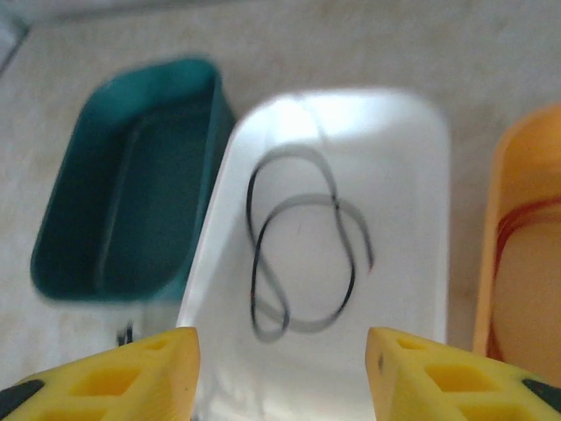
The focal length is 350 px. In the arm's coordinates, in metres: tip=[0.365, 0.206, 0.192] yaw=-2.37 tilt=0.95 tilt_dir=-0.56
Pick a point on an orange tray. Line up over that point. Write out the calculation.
Orange tray: pixel (517, 332)
Where the gripper would land: (359, 368)
Error right in the image ~ 0.105 m
Error up in the image ~ 0.019 m
Image right, in the arm's axes = (cos(yaw), sin(yaw)) = (cos(-2.37), sin(-2.37)) = (-0.717, -0.697)
Image up, in the arm's axes = (-sin(yaw), cos(yaw)) = (0.697, -0.717)
Move = error right * image right + error up * image up = 0.105 * (-0.717, -0.697) + 0.019 * (0.697, -0.717) = (-0.062, -0.087) m
Target = tip + move = (0.365, 0.206) + (-0.062, -0.087) = (0.303, 0.119) m
Length of the move = sqrt((-0.062)**2 + (-0.087)**2) = 0.107 m
Lined up before the move (within 0.02 m)? 0.107 >= 0.02, so no
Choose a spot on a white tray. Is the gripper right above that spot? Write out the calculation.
White tray: pixel (387, 149)
Where the gripper would land: (359, 368)
Error right in the image ~ 0.043 m
Error up in the image ~ 0.176 m
Image right, in the arm's axes = (cos(yaw), sin(yaw)) = (cos(-2.37), sin(-2.37)) = (-0.717, -0.697)
Image up, in the arm's axes = (-sin(yaw), cos(yaw)) = (0.697, -0.717)
Move = error right * image right + error up * image up = 0.043 * (-0.717, -0.697) + 0.176 * (0.697, -0.717) = (0.092, -0.156) m
Target = tip + move = (0.365, 0.206) + (0.092, -0.156) = (0.457, 0.050) m
Length of the move = sqrt(0.092**2 + (-0.156)**2) = 0.181 m
Lined up (within 0.02 m)? 0.181 >= 0.02, so no
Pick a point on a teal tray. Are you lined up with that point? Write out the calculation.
Teal tray: pixel (117, 239)
Where the gripper would land: (359, 368)
Error right in the image ~ -0.234 m
Error up in the image ~ 0.125 m
Image right, in the arm's axes = (cos(yaw), sin(yaw)) = (cos(-2.37), sin(-2.37)) = (-0.717, -0.697)
Image up, in the arm's axes = (-sin(yaw), cos(yaw)) = (0.697, -0.717)
Move = error right * image right + error up * image up = -0.234 * (-0.717, -0.697) + 0.125 * (0.697, -0.717) = (0.255, 0.073) m
Target = tip + move = (0.365, 0.206) + (0.255, 0.073) = (0.620, 0.279) m
Length of the move = sqrt(0.255**2 + 0.073**2) = 0.265 m
Lined up (within 0.02 m)? 0.265 >= 0.02, so no
